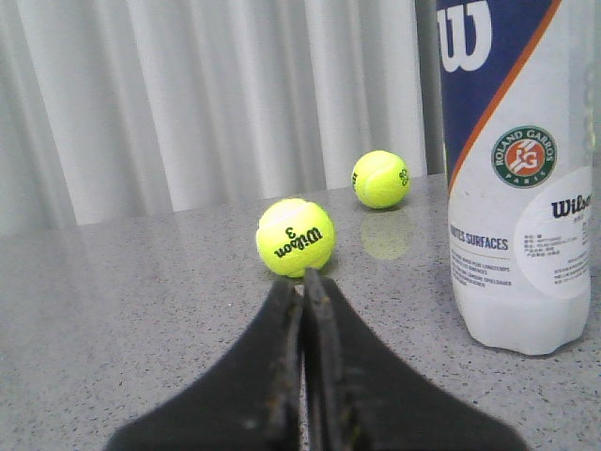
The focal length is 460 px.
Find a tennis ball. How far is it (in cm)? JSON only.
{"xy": [294, 238], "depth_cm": 37.1}
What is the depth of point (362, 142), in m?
0.677
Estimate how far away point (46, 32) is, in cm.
60.4
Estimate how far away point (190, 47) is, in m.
0.638
